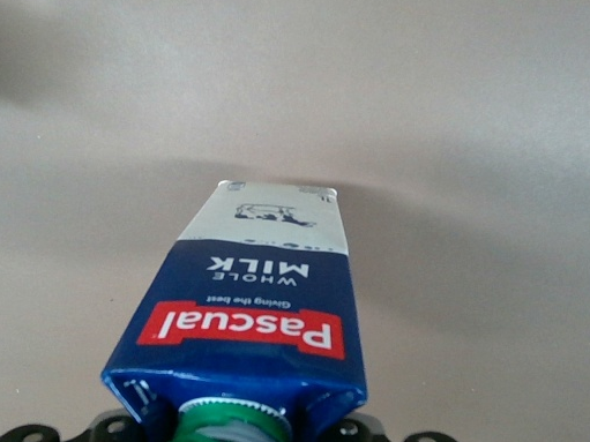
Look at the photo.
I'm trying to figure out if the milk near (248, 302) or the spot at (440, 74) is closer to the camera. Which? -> the milk near (248, 302)
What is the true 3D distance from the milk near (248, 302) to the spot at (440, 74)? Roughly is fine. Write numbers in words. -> thirty centimetres
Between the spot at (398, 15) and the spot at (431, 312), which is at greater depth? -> the spot at (431, 312)
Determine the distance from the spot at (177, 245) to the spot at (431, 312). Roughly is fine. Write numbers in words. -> thirty centimetres
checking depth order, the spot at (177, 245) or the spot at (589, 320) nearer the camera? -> the spot at (177, 245)
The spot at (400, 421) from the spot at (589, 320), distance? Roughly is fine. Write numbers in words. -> twenty centimetres
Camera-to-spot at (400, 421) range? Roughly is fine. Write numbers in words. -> forty-four centimetres
